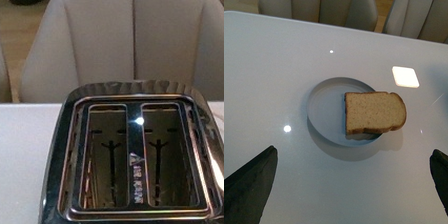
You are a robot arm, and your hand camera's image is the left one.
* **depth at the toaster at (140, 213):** 299 mm
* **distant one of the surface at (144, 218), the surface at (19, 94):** The surface at (19, 94)
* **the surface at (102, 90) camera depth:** 448 mm
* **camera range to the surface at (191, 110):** 417 mm
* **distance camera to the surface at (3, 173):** 632 mm
